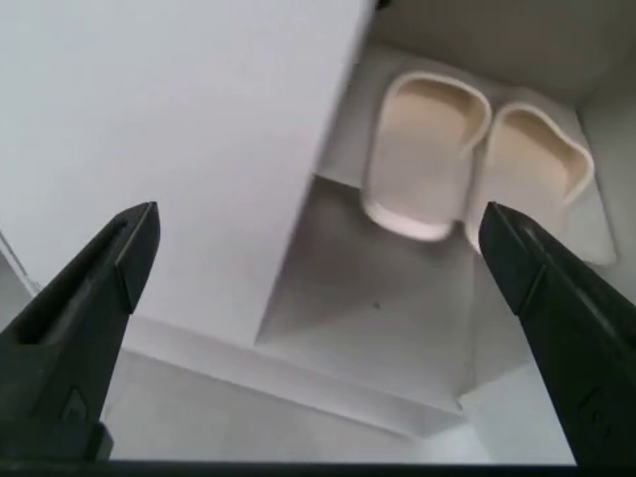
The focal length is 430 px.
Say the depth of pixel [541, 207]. ~34.9 centimeters
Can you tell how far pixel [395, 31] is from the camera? ~43.2 centimeters
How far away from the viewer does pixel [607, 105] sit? ~43.3 centimeters
